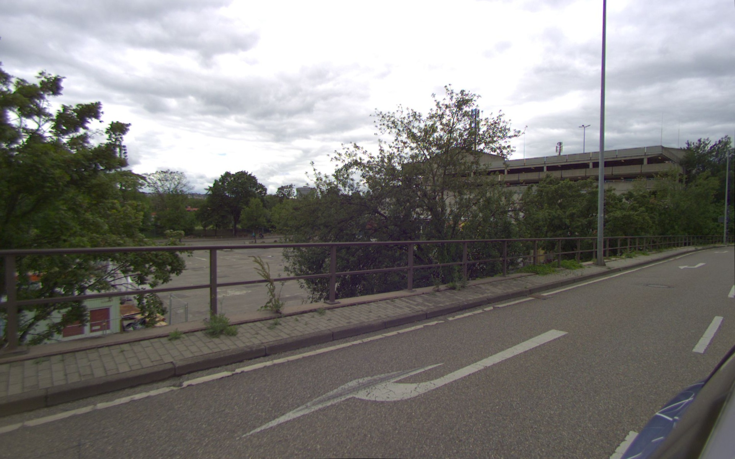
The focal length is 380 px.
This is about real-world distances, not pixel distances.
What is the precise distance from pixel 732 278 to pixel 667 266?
12.5ft

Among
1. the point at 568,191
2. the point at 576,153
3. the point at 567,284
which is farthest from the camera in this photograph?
the point at 576,153

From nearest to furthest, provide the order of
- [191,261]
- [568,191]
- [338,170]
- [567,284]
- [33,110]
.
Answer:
[33,110], [567,284], [338,170], [568,191], [191,261]

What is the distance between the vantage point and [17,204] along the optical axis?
4.89m

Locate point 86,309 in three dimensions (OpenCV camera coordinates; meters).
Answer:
(-12.14, 3.56, 16.72)

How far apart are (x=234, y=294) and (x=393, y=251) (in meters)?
23.4

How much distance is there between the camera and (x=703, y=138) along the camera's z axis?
64195mm

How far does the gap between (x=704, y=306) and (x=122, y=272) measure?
36.0 feet

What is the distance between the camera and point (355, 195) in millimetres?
10593

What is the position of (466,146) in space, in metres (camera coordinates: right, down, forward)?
(2.91, -2.12, 10.61)

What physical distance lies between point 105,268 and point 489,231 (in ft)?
35.8

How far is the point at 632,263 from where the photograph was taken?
51.4 feet

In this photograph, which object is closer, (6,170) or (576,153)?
(6,170)

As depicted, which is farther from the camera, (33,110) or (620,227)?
(620,227)

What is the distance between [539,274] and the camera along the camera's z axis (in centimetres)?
1107

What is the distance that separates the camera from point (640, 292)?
9.21 m

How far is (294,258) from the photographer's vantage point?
10905 millimetres

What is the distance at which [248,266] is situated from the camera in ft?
155

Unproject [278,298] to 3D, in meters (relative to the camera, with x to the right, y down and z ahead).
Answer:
(-6.46, 5.41, 29.15)

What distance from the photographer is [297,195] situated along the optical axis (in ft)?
35.4

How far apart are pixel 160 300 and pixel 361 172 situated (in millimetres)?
23484

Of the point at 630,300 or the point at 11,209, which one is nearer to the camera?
the point at 11,209

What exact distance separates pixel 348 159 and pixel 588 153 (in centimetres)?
7036
